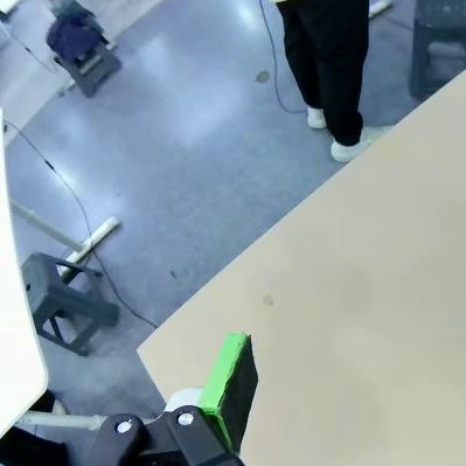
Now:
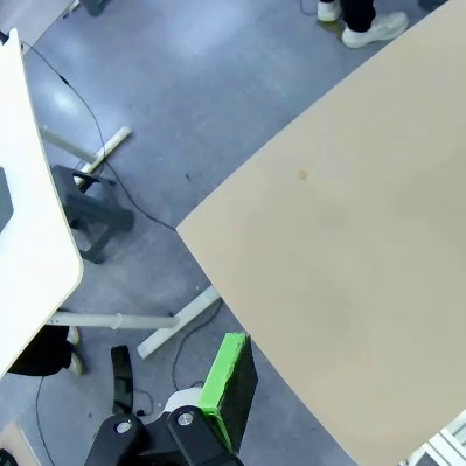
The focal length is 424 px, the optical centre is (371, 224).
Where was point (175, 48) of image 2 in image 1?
[165, 137]
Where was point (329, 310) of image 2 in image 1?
[299, 451]
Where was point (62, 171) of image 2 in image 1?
[45, 259]
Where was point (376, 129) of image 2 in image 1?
[351, 247]
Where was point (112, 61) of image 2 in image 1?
[103, 146]
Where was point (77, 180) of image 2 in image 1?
[62, 270]
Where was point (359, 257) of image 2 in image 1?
[331, 395]
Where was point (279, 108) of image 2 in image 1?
[267, 204]
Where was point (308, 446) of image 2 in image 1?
out of view
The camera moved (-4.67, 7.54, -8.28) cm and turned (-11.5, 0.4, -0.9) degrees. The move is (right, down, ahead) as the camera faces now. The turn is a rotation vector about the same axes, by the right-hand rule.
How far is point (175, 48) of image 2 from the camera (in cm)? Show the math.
Same point in image 1: (165, 137)
Lens distortion: too large to triangulate
Depth: about 200.8 cm
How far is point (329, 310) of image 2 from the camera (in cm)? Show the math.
Same point in image 1: (299, 451)
Lens distortion: too large to triangulate
Depth: about 70.9 cm
